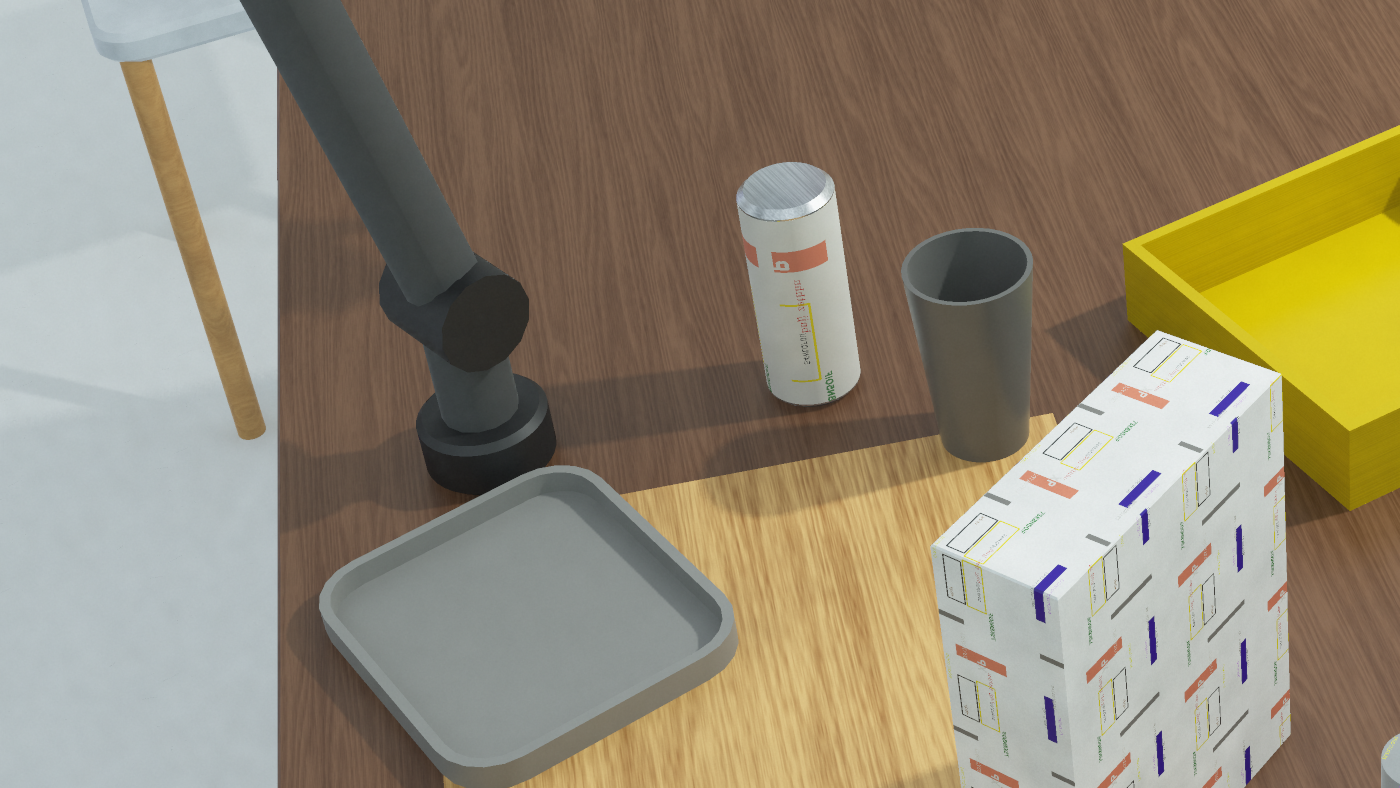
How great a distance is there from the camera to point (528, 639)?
4.696ft

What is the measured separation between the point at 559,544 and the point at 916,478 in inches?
7.64

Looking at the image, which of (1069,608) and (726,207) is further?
(726,207)

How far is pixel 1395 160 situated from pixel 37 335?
5.646ft

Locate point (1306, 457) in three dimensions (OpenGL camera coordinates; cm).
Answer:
(31.4, -3.3, -144.2)

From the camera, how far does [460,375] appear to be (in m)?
1.499

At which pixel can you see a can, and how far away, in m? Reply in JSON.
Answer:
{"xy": [799, 283], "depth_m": 1.497}

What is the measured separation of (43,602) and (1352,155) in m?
1.433

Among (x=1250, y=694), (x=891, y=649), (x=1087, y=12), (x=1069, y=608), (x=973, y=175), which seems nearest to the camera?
(x=1069, y=608)

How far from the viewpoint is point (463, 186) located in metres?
1.786

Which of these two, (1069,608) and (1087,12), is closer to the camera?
(1069,608)

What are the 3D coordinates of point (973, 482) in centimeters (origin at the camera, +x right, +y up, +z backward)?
(14.5, -4.7, -148.2)

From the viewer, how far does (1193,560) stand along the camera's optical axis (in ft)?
3.826

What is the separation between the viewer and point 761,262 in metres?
1.496

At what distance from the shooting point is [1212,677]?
1.218 meters

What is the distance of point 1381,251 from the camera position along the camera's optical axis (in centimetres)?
158.4

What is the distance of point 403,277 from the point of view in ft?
4.778

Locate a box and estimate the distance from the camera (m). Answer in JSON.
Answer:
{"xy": [1127, 588], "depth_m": 1.128}

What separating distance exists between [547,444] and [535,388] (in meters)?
0.033
